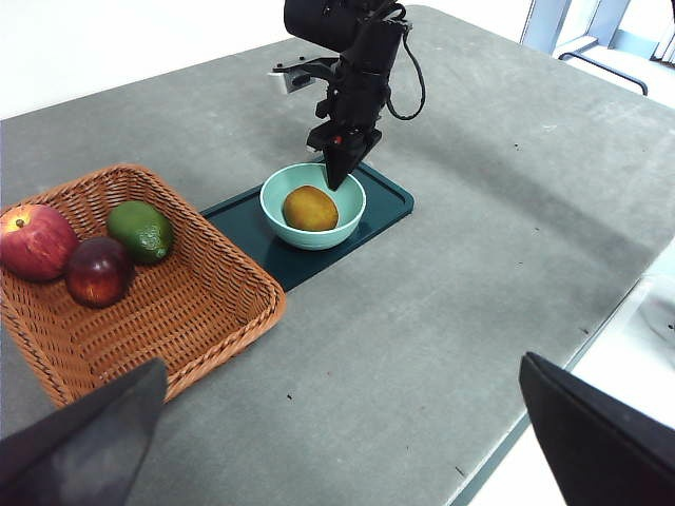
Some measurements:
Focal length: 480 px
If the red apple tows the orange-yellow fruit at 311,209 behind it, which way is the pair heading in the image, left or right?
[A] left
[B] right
A
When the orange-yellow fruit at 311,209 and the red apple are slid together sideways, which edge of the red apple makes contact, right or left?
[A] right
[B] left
A
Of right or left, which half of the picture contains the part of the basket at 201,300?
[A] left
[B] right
A
